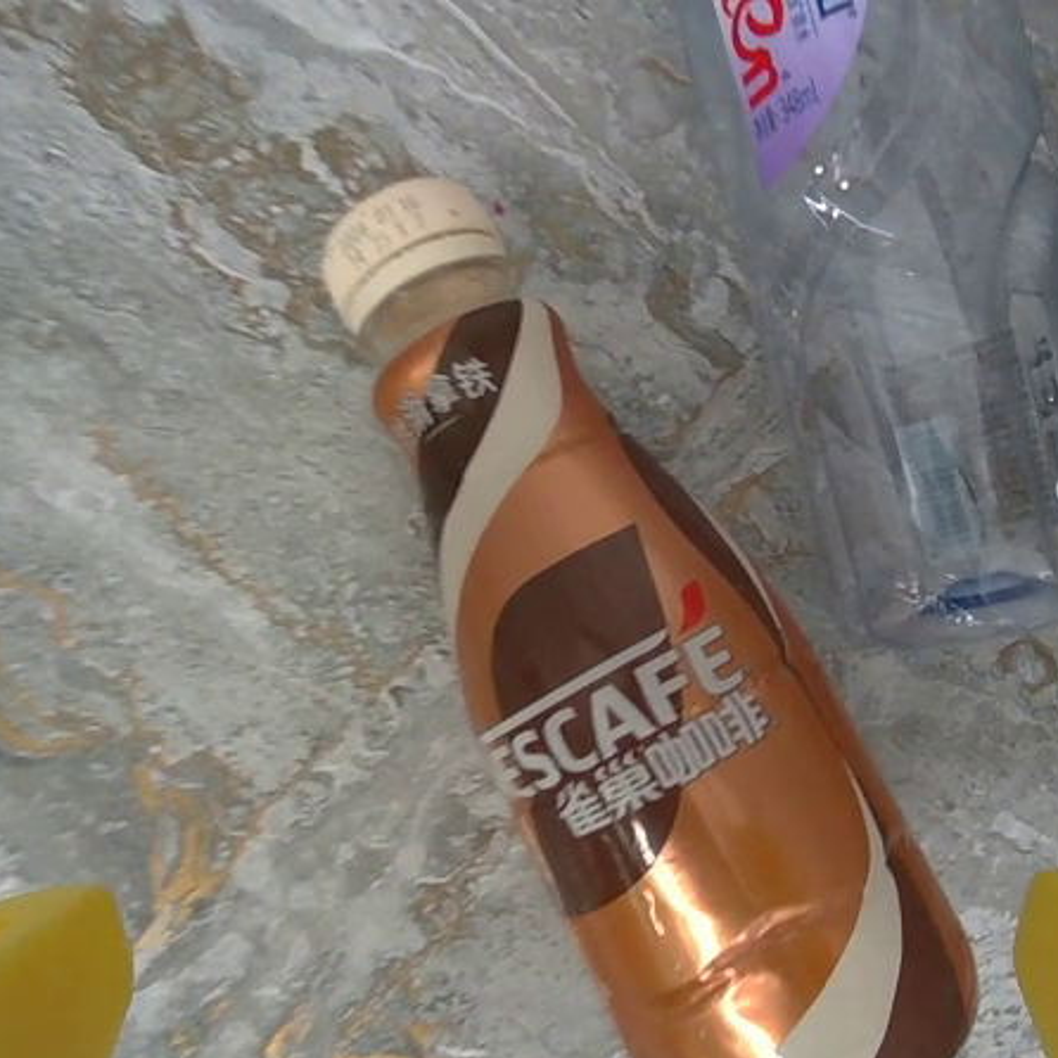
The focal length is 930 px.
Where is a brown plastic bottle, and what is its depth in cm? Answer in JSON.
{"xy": [767, 931], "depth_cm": 12.9}
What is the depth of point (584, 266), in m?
0.192
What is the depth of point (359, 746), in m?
0.183
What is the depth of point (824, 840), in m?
0.133
